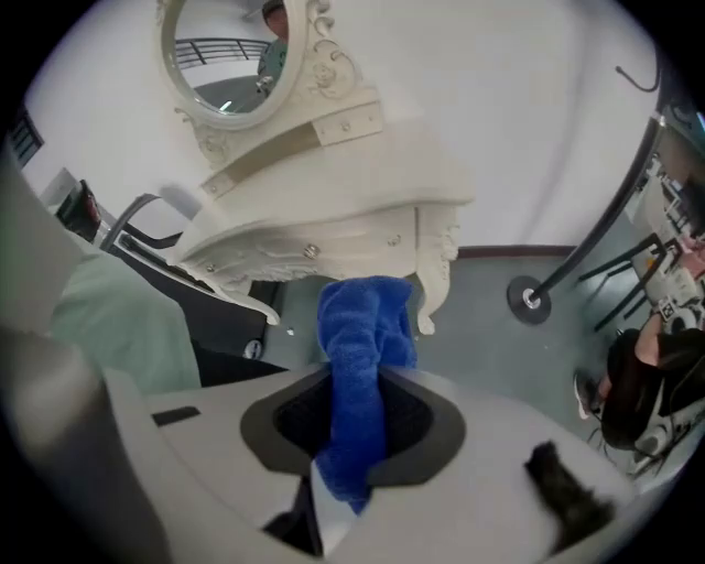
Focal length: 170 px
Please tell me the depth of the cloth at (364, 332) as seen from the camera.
Roughly 10.2 cm from the viewpoint.

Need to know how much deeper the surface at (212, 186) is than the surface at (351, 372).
By about 39.9 cm.

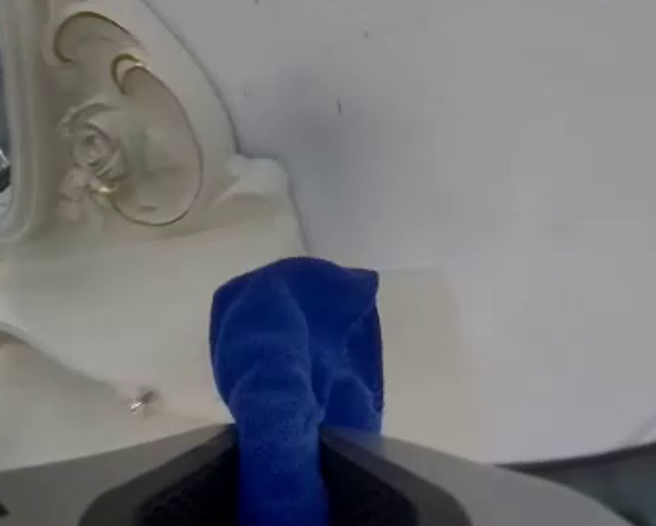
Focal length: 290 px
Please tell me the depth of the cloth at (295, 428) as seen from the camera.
Roughly 8.8 cm from the viewpoint.

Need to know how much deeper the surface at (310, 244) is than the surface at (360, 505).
By about 19.2 cm.

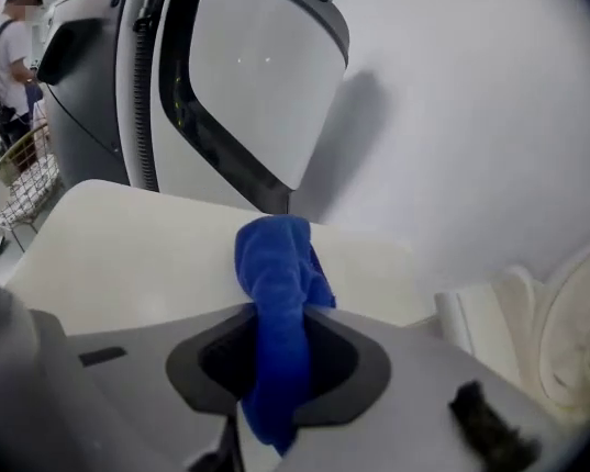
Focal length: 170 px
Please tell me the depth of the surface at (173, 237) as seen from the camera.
Roughly 12.5 cm from the viewpoint.

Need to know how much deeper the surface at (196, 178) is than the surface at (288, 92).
By about 5.3 cm.

